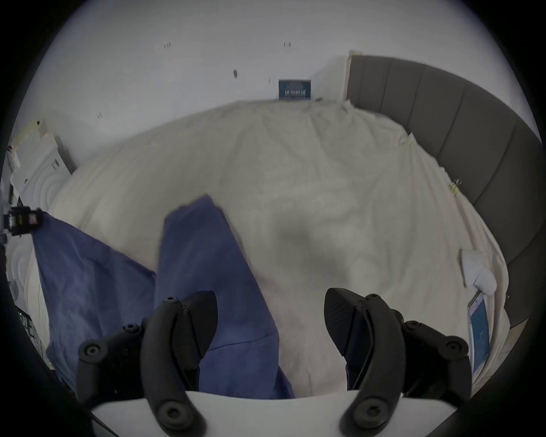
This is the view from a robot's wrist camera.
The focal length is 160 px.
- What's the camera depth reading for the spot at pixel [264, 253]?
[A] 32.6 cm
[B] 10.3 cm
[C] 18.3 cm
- [C] 18.3 cm
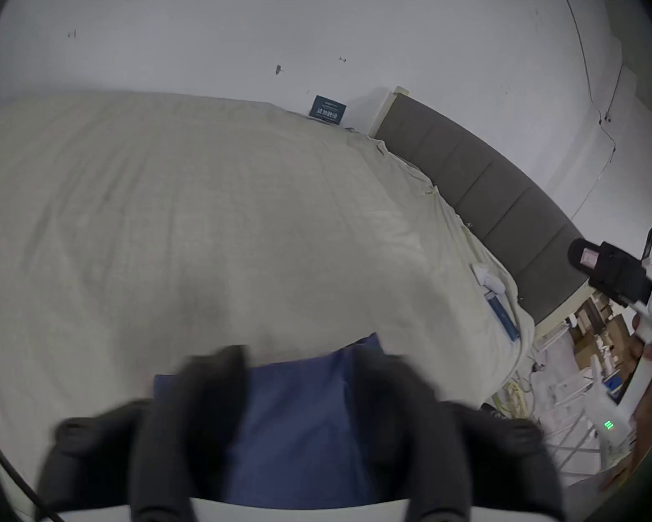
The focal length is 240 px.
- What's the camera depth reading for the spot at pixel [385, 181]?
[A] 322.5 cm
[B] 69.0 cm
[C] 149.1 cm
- [B] 69.0 cm
